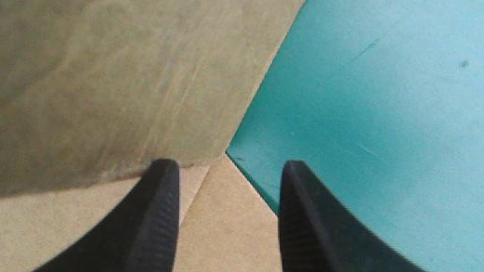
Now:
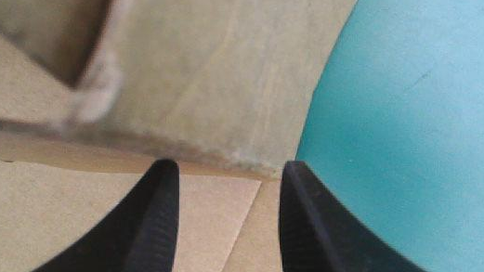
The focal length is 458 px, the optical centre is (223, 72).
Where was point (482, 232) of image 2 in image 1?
[424, 206]
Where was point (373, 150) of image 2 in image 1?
[318, 123]
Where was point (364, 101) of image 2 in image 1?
[310, 71]
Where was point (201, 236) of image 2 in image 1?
hidden
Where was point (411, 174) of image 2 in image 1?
[354, 148]
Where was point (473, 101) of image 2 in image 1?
[420, 72]
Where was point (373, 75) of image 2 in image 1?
[320, 44]
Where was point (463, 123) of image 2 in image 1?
[409, 94]
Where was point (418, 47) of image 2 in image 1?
[367, 15]
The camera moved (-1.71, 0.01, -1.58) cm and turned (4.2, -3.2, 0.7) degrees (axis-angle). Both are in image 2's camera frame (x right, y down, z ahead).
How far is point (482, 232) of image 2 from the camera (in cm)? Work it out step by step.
Same point in image 1: (424, 206)
Lens distortion: small
Without the rotation = (424, 206) rotated by (-4.2, 3.2, -0.7) degrees = (463, 245)
Shift in x = 463 - 482 = -19 px
Pixels from centre = 463 - 223 = 240 px
Depth = (focal length · move right - pixels from centre · move ahead) / shift = (458 · (-1.71) - 240 · (-1.58)) / (-19) = (-783.18 - (-379.2)) / (-19) = -403.98 / (-19) = 21.3 cm
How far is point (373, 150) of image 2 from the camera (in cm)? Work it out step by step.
Same point in image 1: (318, 123)
Lens distortion: small
Without the rotation = (318, 123) rotated by (-4.2, 3.2, -0.7) degrees = (347, 157)
Shift in x = 347 - 373 = -26 px
Pixels from centre = 347 - 223 = 124 px
Depth = (focal length · move right - pixels from centre · move ahead) / shift = (458 · (-1.71) - 124 · (-1.58)) / (-26) = (-783.18 - (-195.92)) / (-26) = -587.26 / (-26) = 22.6 cm
